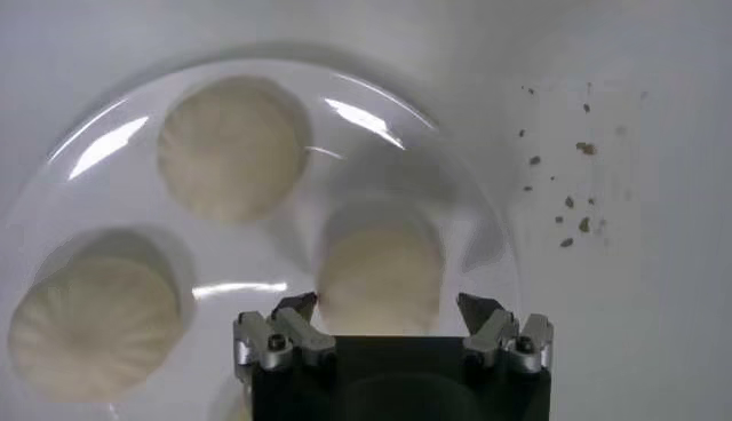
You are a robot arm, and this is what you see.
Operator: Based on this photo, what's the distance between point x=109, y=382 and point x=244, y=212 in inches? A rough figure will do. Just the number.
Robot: 5
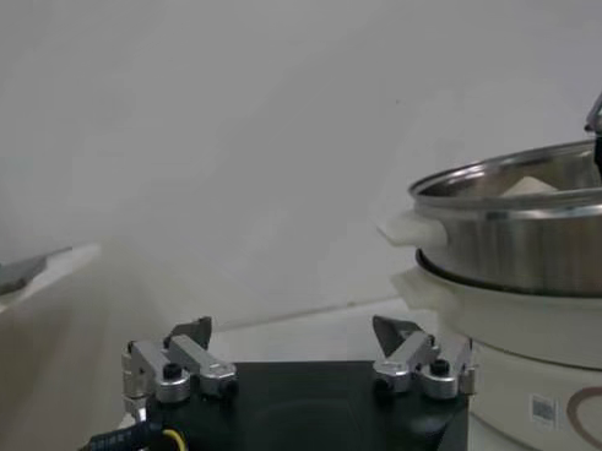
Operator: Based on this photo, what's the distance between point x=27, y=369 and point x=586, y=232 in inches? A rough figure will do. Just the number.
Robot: 36
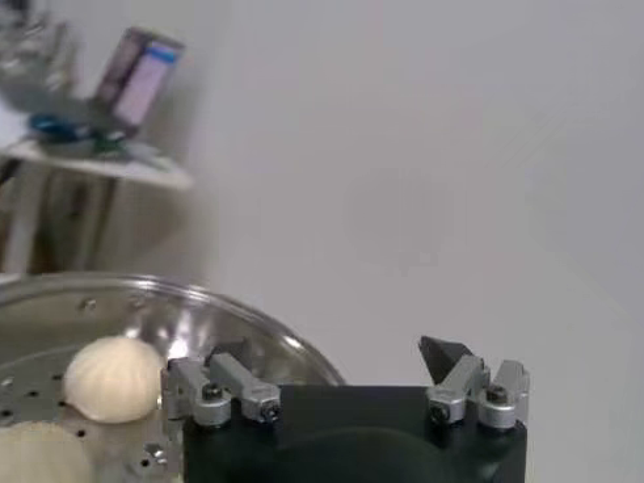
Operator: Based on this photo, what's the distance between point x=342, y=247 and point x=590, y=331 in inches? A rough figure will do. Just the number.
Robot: 13
